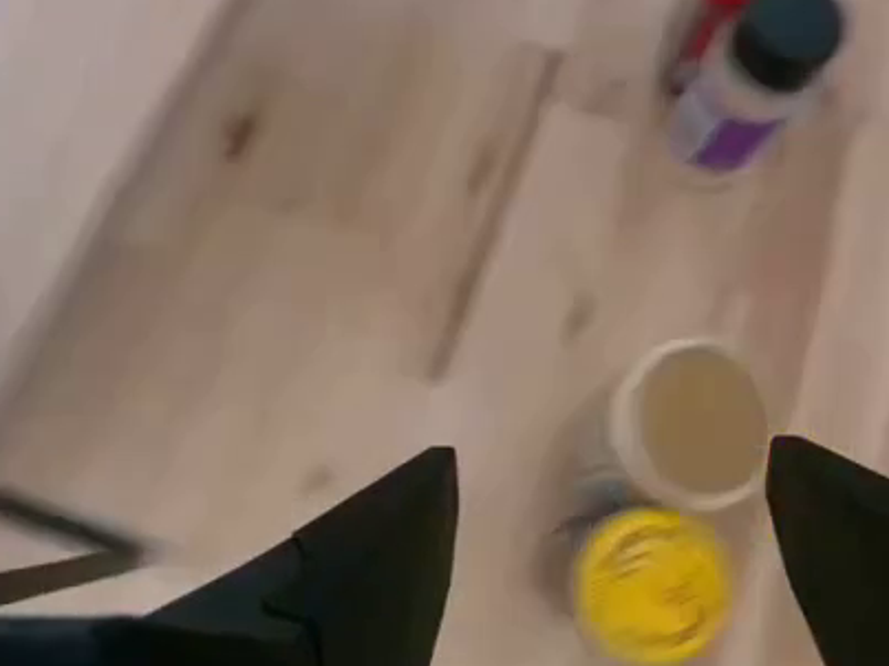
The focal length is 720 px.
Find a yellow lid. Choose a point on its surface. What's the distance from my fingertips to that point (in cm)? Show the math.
Where the fingertips would meet: at (609, 480), depth: about 11.0 cm
Yellow lid: at (654, 570), depth: about 22.6 cm
Ahead = object depth - fingertip depth = 22.6 - 11.0 = 11.6 cm
Right of the fingertips: about 2.5 cm
Down from the fingertips: about 4.9 cm
Straight-line distance = sqrt(ahead^2 + right^2 + down^2) = sqrt(11.6^2 + 2.5^2 + 4.9^2) = 12.8 cm
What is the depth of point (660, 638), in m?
0.222
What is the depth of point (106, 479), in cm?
30.7
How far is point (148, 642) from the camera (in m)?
0.042
